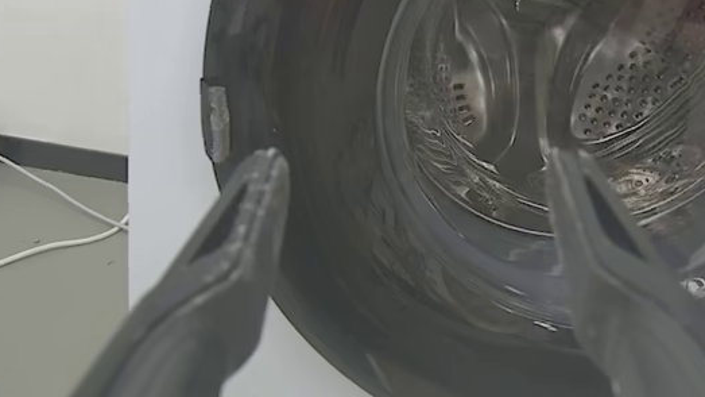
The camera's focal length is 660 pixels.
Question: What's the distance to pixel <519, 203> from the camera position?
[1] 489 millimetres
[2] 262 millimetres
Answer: 1

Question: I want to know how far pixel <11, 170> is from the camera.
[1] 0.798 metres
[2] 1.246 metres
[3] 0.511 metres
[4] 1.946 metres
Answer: 2

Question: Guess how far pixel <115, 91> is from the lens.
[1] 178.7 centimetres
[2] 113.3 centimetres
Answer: 2

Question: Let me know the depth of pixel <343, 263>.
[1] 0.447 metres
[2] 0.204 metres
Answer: 1

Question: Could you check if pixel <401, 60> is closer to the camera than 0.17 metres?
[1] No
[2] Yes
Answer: 1

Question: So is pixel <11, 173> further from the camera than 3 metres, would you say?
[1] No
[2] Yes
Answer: 1

